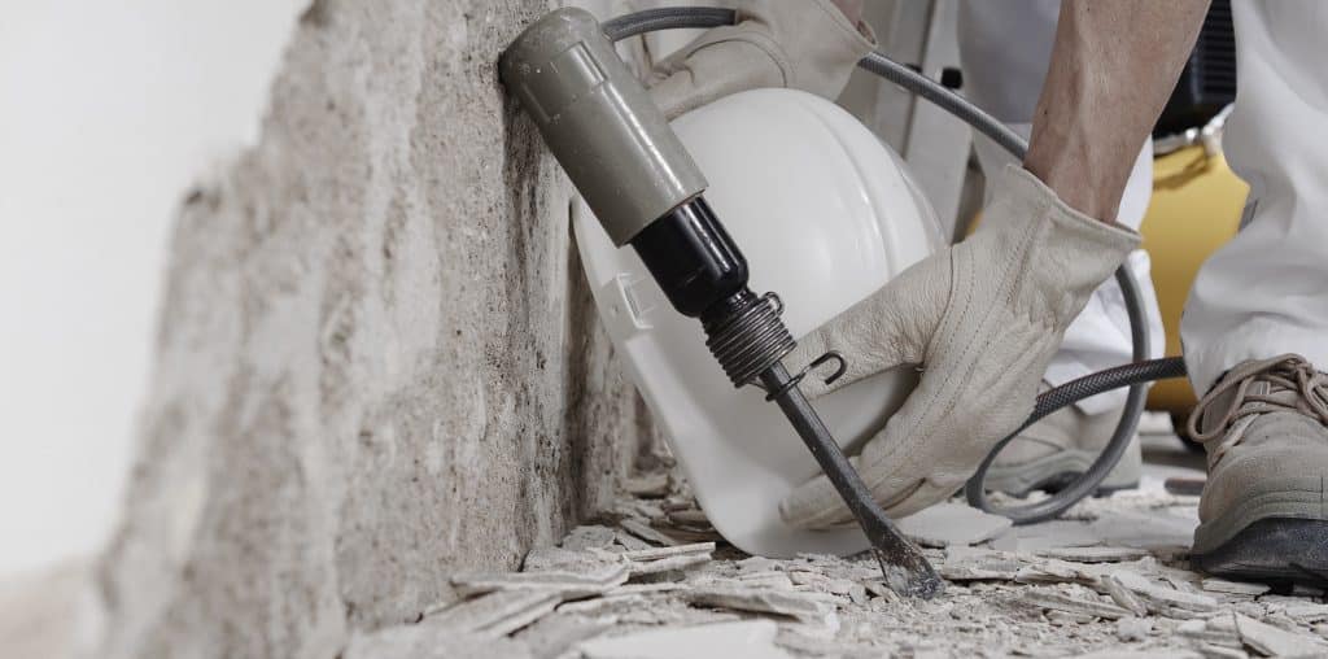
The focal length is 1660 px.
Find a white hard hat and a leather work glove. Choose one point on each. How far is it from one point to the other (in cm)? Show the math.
White hard hat: at (793, 253), depth ≈ 92.0 cm
Leather work glove: at (962, 343), depth ≈ 90.5 cm
Difference across the image ≈ 10.4 cm
Depth difference = 92.0 - 90.5 = 1.5 cm
Total distance = √(difference across the image² + depth difference²) = √(10.4² + 1.5²) = 10.5 cm
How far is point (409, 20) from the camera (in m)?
0.738
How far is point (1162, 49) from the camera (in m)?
0.931
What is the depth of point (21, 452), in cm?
59.0
